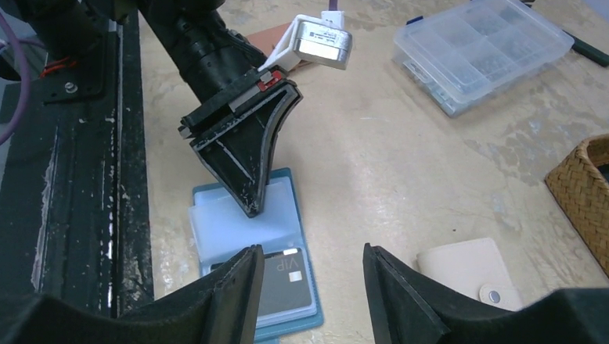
Which is the more distant of pixel (586, 25) and the black card @ (287, 280)?
pixel (586, 25)
Which is the more distant of pixel (239, 295) and pixel (58, 117)?
pixel (58, 117)
Which is the more distant of pixel (117, 87) and pixel (355, 176)?
pixel (117, 87)
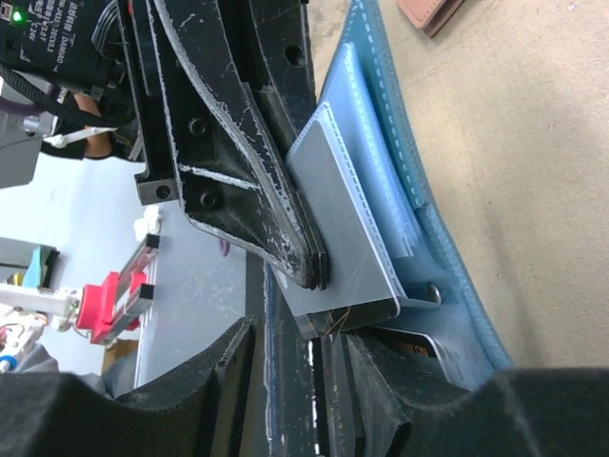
Which is the more distant of the thin grey-blue leaf @ (348, 228) and pixel (68, 420)?
thin grey-blue leaf @ (348, 228)
Which is the more distant of pixel (43, 257) and the dark blue card holder @ (448, 267)?
pixel (43, 257)
Which is the more distant of pixel (547, 260) and pixel (274, 79)?
pixel (547, 260)
